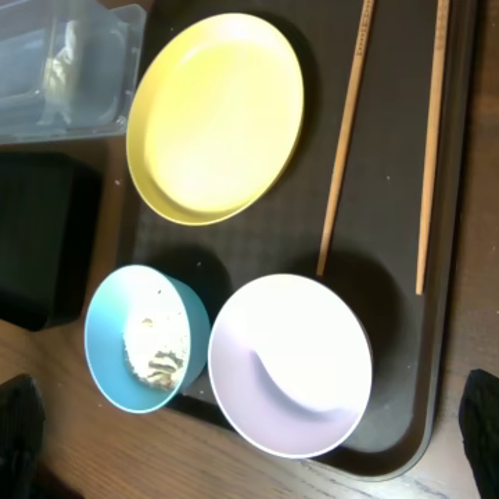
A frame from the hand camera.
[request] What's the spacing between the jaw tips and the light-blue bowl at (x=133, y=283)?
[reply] 32.4 centimetres
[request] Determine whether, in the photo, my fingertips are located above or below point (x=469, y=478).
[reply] above
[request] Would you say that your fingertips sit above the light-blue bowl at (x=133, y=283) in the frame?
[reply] no
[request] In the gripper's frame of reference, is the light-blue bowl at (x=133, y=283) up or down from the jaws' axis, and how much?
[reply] down by 12.6 centimetres
